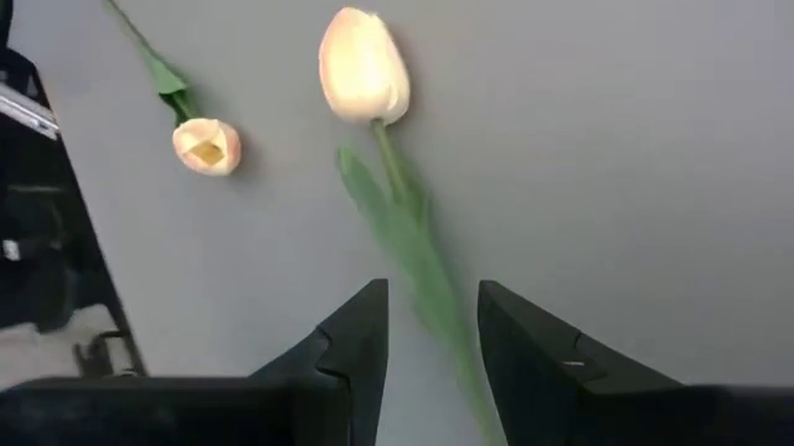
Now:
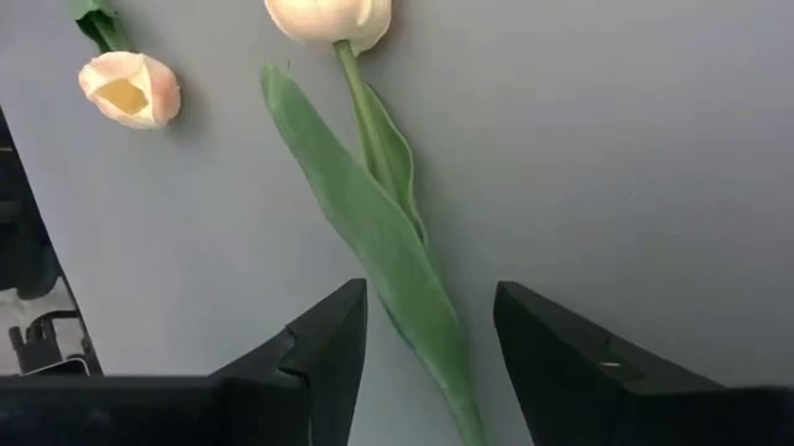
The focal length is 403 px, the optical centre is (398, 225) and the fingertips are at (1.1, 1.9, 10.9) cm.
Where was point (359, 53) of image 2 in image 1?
[387, 125]
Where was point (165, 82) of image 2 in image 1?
[235, 140]
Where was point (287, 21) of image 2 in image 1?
[339, 107]
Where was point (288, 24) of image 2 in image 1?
[340, 109]
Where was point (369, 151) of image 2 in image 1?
[395, 192]
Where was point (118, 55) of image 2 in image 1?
[200, 121]
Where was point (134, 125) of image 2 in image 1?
[210, 173]
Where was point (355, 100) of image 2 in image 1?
[385, 160]
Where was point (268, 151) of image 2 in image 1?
[315, 191]
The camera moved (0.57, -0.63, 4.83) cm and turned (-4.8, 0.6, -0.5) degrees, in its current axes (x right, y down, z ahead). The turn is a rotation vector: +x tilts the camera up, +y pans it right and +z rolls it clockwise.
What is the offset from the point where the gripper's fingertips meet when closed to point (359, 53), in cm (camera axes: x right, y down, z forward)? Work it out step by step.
Match in image 1: (387, 125)
Lens distortion: small
With the camera's turn undone = (387, 125) rotated by (4.8, -0.6, 0.5) degrees = (383, 88)
Shift in y = 88 - 53 = 35 px
Pixels from centre = 88 - 225 = -137 px
Depth = (focal length * move down - pixels from centre * move ahead) / shift = (403 * (-0.63) - (-137) * 4.83) / 35 = (-253.89 - (-661.71)) / 35 = 407.82 / 35 = 11.7 cm
Right of the camera = (x - centre x) * depth / focal length = (359 - 398) * 11.7 / 403 = -1.1 cm
Down from the camera = (y - centre y) * depth / focal length = (53 - 225) * 11.7 / 403 = -5.0 cm
From the fingertips = (right, down, depth) - fingertips = (-1.1, -5.0, 11.7) - (1.1, 1.9, 10.9) = (-2.2, -6.9, 0.8) cm
Between the fingers? no
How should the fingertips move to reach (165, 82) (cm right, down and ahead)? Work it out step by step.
Match in image 1: (235, 140)
Lens distortion: small
With the camera's turn undone = (235, 140) rotated by (4.8, -0.6, 0.5) degrees = (227, 102)
Shift in x = 227 - 165 = 62 px
Pixels from centre = 227 - 398 = -171 px
Depth = (focal length * move right - pixels from centre * move ahead) / shift = (403 * 0.57 - (-171) * 4.83) / 62 = (229.71 - (-825.93)) / 62 = 1055.64 / 62 = 17.0 cm
Right of the camera = (x - centre x) * depth / focal length = (165 - 398) * 17.0 / 403 = -9.8 cm
Down from the camera = (y - centre y) * depth / focal length = (82 - 225) * 17.0 / 403 = -6.0 cm
From the fingertips = (right, down, depth) - fingertips = (-9.8, -6.0, 17.0) - (1.1, 1.9, 10.9) = (-10.9, -7.9, 6.1) cm
Between the fingers? no
